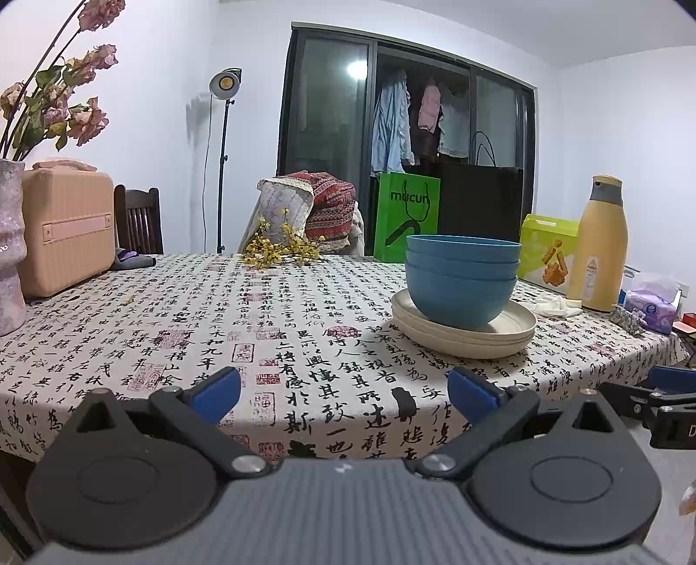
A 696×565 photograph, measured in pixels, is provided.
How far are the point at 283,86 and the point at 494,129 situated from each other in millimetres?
1977

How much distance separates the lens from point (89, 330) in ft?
1.134

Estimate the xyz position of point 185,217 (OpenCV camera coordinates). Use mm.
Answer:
(-1069, -484, 1962)

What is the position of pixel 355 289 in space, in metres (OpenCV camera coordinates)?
(0.019, 0.001, 0.652)

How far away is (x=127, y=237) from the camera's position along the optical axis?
978 millimetres

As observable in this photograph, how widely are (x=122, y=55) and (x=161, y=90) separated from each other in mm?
502

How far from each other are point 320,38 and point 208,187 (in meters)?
1.531

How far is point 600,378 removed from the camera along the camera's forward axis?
0.346 meters

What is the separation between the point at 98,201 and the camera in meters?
0.567

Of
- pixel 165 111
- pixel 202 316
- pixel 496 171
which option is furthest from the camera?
pixel 165 111

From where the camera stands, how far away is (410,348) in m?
0.394

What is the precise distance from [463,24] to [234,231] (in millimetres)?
2810

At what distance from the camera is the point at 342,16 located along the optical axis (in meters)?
1.968

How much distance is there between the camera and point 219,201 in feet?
6.429

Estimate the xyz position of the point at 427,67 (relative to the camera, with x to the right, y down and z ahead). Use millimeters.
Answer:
(791, -2141, 2534)

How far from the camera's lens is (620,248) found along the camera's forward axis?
55.6cm

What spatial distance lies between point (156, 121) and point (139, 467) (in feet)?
5.632

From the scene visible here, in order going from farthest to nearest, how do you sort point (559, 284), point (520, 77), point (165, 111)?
point (520, 77) → point (165, 111) → point (559, 284)

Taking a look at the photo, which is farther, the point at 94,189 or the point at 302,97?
the point at 302,97

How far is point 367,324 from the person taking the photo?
1.530 ft

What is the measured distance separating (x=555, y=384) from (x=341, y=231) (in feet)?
4.232

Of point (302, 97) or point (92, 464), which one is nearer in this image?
point (92, 464)

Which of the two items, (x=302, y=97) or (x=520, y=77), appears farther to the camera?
(x=520, y=77)
